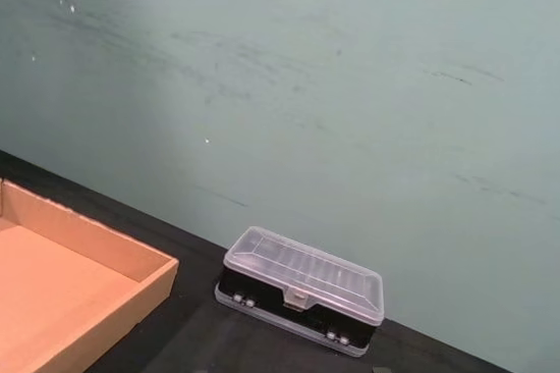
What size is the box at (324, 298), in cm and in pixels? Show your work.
Physical size ≈ 15.2 cm
Edges: (224, 259), (381, 321)
Apparent size = √((381 − 224)² + (321 − 259)²) = 169 px
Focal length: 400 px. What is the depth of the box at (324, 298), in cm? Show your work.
Depth = focal length × physical size ÷ apparent size = 400 × 15.2 ÷ 169 = 36.0 cm
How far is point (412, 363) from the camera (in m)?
0.400
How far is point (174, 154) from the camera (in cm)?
77.2
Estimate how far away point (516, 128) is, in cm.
57.5
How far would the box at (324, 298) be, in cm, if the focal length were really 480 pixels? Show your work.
Depth = focal length × physical size ÷ apparent size = 480 × 15.2 ÷ 169 = 43.2 cm
